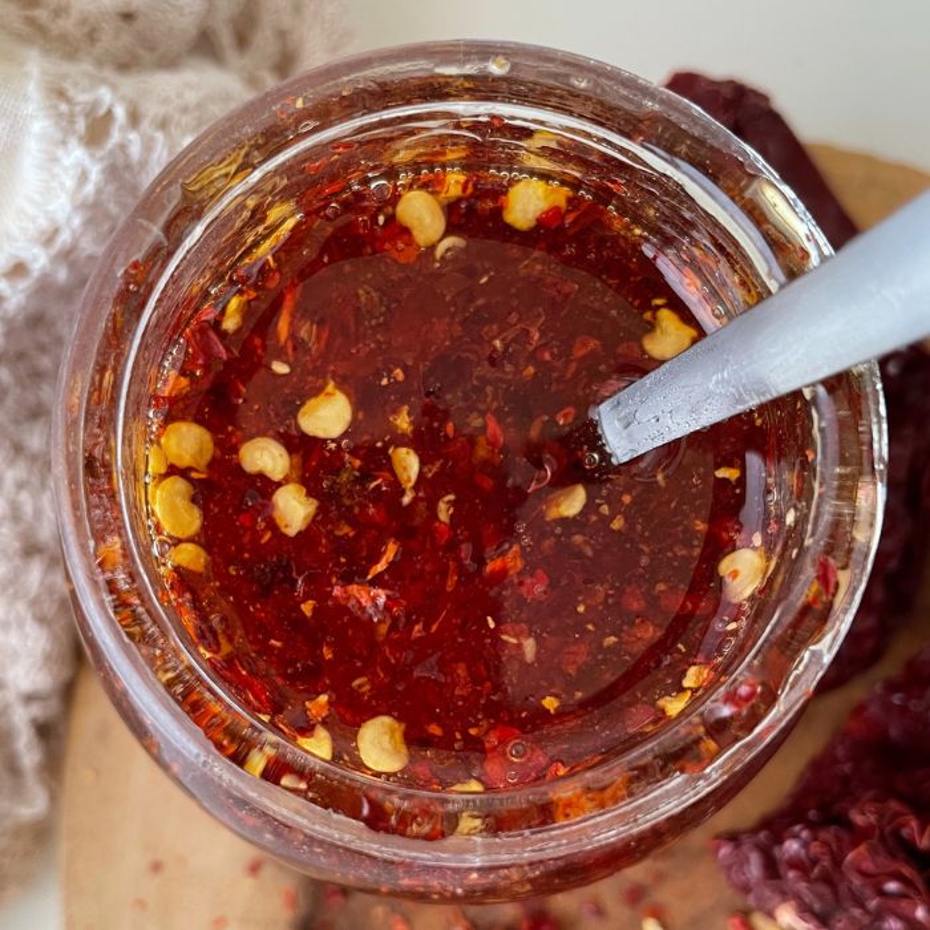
Of the yellow seed located at (532,202) and the spot at pixel (838,288), the more distant from the viewpoint is the yellow seed located at (532,202).
Measured point to point, the glass jar located at (718,280) and the red chili flake located at (286,318) are 1.4 inches apart.
The distance between the lens and the red chili flake located at (286,318) is 5.4 inches.
The distance between the camera and the glass jar comes out to 5.5 inches.
The camera is separated from the spot at pixel (96,218) by 6.0 inches.
The camera sees the spot at pixel (722,93) at a depth of 6.0 inches.
In this image, the depth of the spot at pixel (319,652) is roughly 5.3 inches.
